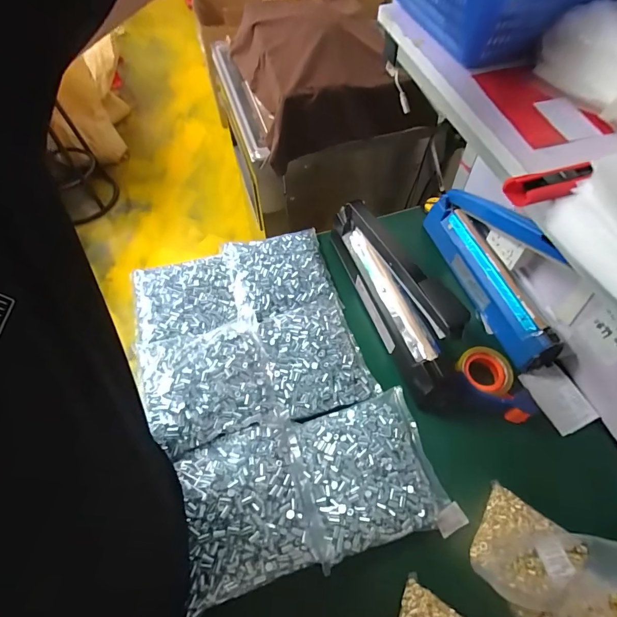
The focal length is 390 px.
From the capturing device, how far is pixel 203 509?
55.6 centimetres

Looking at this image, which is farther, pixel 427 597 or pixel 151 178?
pixel 151 178

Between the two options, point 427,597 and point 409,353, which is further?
point 409,353

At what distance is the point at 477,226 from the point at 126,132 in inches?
81.86

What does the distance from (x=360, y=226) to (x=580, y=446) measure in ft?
1.817

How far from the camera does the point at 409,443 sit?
0.651 metres

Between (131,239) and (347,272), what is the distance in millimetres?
1371

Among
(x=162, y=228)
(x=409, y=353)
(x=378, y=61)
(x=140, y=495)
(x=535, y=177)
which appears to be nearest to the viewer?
(x=535, y=177)

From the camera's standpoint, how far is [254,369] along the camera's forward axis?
68.4 centimetres

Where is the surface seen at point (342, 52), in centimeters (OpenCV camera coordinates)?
(7.2, -54.1, 81.2)

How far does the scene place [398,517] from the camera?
1.948ft

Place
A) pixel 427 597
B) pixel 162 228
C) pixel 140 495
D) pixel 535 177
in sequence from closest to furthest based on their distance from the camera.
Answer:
1. pixel 535 177
2. pixel 140 495
3. pixel 427 597
4. pixel 162 228

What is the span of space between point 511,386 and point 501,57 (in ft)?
1.671

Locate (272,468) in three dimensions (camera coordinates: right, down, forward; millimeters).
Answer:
(-54, 243, 596)

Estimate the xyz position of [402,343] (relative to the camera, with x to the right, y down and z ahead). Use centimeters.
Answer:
(16.7, 6.3, 69.0)

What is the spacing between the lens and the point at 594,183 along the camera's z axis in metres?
0.312

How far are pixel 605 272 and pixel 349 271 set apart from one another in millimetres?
547

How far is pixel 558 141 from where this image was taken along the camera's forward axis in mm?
397

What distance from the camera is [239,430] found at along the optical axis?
2.082 ft

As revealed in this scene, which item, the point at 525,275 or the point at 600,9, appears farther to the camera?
the point at 525,275

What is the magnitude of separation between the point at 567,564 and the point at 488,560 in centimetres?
9.6

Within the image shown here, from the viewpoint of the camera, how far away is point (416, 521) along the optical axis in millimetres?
597

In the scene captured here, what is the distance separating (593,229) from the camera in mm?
315
